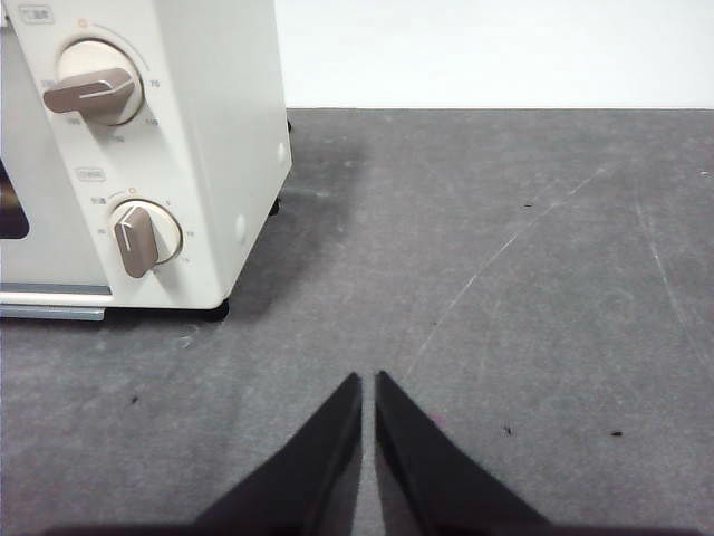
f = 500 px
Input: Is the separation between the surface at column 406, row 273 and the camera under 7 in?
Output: No.
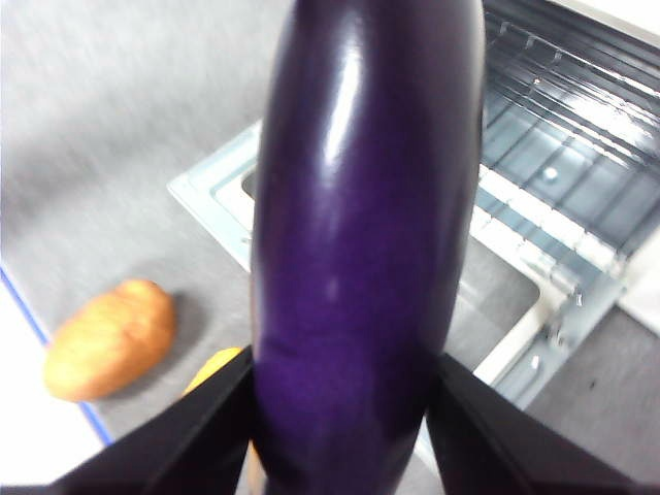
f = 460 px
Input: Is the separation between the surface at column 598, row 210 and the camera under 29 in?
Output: Yes.
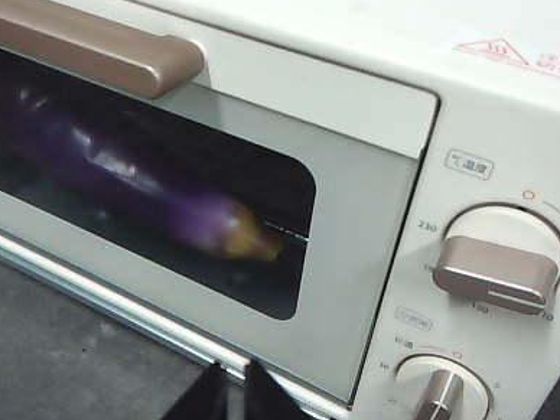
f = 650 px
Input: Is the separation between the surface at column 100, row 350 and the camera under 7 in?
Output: No.
